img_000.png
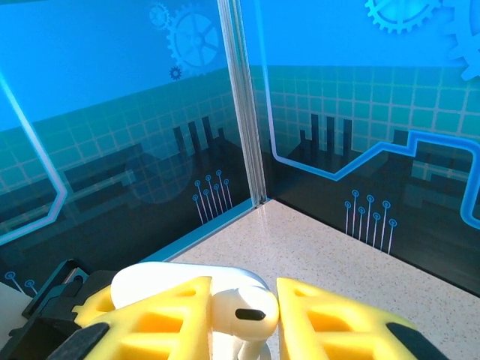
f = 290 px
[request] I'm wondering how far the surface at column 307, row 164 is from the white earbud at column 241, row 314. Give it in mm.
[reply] They're about 700 mm apart.
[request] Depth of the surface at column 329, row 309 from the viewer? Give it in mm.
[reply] It's roughly 70 mm from the lens.
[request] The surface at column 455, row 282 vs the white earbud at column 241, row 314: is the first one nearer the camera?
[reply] no
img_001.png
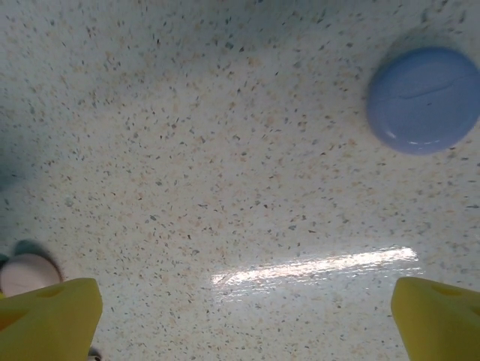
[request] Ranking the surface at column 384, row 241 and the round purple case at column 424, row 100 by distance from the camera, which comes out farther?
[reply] Looks like the surface at column 384, row 241.
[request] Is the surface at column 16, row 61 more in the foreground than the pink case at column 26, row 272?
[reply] yes
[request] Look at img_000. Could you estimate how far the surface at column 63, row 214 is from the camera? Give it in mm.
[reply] It's about 640 mm away.
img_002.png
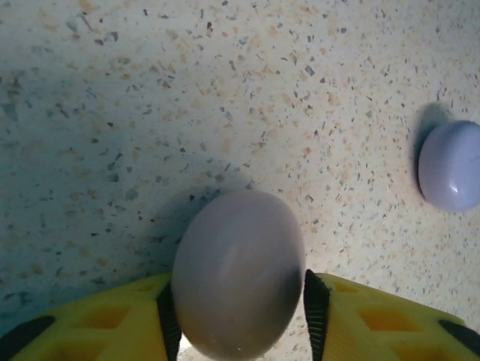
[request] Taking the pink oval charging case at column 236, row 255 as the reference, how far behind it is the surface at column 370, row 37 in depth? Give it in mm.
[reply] The surface at column 370, row 37 is farther by 63 mm.
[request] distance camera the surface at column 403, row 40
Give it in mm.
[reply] About 148 mm.
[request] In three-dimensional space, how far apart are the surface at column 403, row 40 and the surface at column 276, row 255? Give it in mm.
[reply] Just about 136 mm.
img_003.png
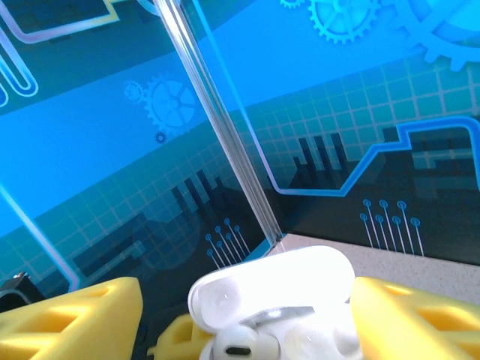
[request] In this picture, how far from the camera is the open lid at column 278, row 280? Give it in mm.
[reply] Approximately 101 mm.
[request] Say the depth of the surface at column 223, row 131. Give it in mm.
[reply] The surface at column 223, row 131 sits about 824 mm away.
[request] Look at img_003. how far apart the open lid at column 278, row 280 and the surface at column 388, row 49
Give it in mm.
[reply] Close to 491 mm.
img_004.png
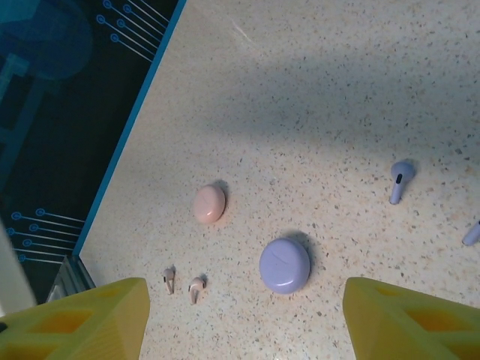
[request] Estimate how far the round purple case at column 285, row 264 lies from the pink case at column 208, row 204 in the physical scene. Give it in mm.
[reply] roughly 133 mm
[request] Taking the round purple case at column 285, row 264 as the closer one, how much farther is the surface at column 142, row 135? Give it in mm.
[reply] 352 mm.
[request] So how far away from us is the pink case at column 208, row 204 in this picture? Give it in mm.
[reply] It's 353 mm away.
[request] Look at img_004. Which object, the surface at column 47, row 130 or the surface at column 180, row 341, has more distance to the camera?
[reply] The surface at column 47, row 130 is more distant.
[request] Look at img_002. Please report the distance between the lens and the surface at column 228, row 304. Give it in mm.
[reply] It's roughly 71 mm from the lens.
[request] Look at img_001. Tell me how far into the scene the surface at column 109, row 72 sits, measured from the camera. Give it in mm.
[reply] That's 188 mm.
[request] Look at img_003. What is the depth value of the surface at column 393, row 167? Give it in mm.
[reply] It's 561 mm away.
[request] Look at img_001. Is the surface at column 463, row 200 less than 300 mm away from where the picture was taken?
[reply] yes
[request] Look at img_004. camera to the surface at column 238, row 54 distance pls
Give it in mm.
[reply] About 447 mm.
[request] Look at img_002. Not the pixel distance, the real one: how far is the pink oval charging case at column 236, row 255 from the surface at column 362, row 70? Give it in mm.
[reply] That's roughly 109 mm.
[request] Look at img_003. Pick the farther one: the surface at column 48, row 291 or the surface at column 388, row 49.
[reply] The farther one is the surface at column 48, row 291.
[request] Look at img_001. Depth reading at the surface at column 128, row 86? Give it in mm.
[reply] 188 mm or so.
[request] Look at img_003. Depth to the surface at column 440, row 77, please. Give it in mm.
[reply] Approximately 434 mm.
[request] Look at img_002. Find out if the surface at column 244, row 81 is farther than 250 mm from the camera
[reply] no
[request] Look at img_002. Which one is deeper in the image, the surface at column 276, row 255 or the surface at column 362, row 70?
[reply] The surface at column 362, row 70, by depth.
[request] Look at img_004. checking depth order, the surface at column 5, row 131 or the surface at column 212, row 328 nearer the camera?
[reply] That would be the surface at column 212, row 328.
